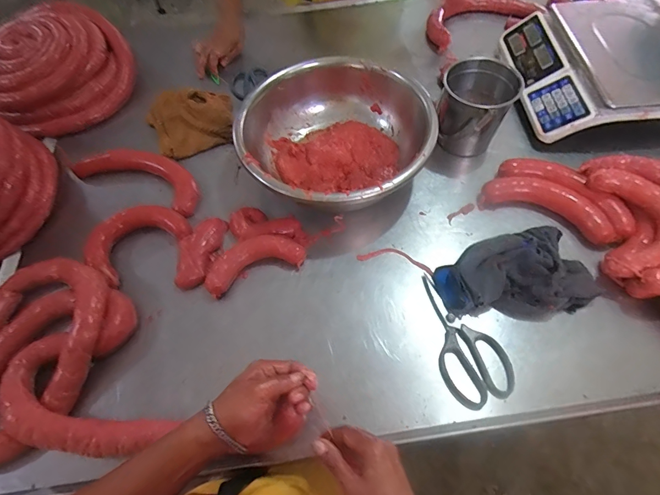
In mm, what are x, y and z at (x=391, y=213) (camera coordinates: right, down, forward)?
(116, -64, 707)

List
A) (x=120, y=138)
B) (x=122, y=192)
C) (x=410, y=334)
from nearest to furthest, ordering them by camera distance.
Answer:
(x=410, y=334) < (x=122, y=192) < (x=120, y=138)

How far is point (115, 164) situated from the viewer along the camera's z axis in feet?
2.37

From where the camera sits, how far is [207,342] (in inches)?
23.24

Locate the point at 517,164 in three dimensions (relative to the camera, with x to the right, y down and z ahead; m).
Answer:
(0.342, -0.151, 0.680)

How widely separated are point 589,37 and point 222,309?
88.2cm

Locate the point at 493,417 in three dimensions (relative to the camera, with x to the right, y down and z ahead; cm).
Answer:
(22.4, 23.3, 51.2)

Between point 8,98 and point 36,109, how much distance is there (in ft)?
0.15

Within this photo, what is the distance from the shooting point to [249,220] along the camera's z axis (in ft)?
2.14

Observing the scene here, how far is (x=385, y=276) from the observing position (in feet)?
2.01

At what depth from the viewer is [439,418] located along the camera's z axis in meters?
0.52

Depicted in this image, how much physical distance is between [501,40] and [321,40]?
479 mm

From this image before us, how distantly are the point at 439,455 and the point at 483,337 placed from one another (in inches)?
27.91

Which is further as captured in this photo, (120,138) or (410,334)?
(120,138)

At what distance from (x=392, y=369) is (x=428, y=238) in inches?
9.43

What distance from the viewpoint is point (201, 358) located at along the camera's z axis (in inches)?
22.87

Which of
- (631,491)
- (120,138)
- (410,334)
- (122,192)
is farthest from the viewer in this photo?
(631,491)

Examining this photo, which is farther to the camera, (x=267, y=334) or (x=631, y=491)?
(x=631, y=491)

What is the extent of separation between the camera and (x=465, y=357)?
0.55 meters

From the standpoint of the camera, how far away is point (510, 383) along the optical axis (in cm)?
52.8

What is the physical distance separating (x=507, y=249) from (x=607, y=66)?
0.45 m

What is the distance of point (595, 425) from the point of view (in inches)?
42.90

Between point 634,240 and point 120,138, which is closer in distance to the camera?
point 634,240
